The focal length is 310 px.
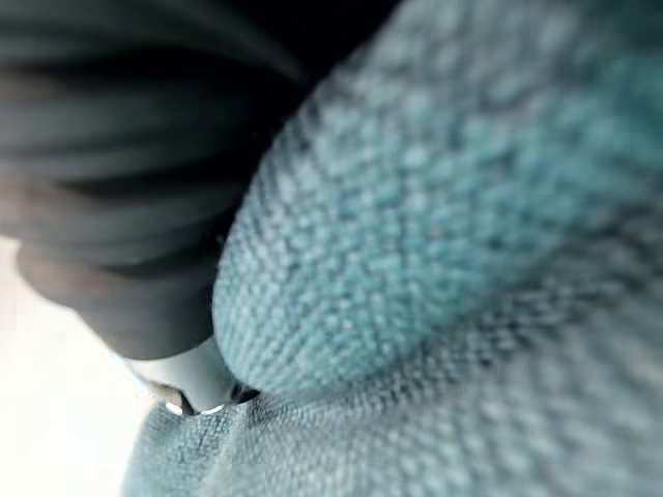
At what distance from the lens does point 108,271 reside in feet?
0.177

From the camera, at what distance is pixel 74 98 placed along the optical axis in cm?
3.4

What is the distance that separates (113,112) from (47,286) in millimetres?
46

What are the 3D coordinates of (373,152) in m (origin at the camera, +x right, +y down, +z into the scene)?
(0.006, -0.013, 0.038)

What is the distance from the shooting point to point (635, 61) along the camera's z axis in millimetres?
28

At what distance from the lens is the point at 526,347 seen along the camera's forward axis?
3.7cm

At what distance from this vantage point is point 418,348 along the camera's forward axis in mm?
47

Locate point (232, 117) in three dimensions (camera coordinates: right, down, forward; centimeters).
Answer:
(-1.2, -1.9, 4.2)

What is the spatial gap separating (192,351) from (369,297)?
0.153 feet

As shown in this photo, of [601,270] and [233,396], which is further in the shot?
[233,396]

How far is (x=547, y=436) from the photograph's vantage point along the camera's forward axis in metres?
0.032

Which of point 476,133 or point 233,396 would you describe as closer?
point 476,133

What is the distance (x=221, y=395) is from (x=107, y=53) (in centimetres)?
7.4

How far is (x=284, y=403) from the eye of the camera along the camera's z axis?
6.7 cm

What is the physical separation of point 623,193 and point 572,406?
0.073ft

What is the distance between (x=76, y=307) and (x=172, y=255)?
0.099ft

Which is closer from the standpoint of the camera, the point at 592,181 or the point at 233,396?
the point at 592,181

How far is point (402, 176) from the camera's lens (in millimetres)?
37

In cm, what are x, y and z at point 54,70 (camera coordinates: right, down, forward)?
(-2.9, -2.1, 3.3)

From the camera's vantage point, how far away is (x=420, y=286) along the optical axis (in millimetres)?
39

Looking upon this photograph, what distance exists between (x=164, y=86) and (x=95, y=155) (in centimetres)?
1.2
